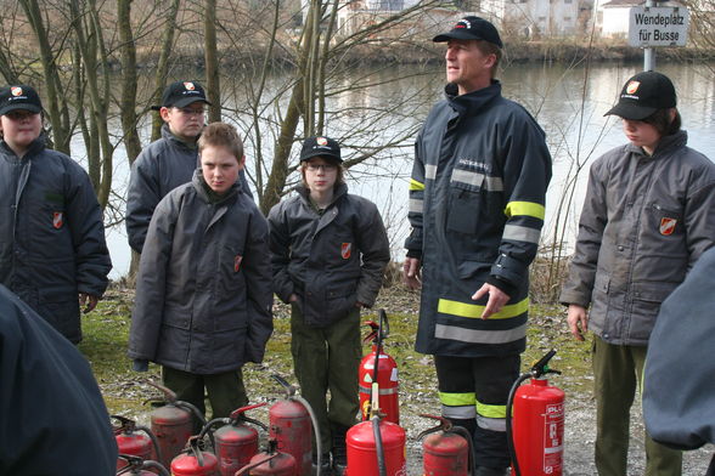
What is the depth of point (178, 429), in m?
4.039
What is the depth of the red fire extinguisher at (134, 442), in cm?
372.7
